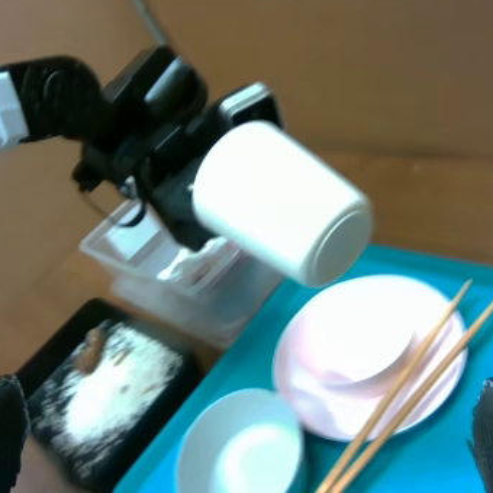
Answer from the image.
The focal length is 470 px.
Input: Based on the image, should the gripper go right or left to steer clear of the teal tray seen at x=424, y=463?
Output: left
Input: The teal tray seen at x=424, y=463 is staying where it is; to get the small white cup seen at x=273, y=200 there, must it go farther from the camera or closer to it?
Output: farther
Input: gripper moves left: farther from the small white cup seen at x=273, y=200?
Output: yes
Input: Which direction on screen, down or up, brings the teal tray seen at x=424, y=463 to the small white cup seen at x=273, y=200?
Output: up
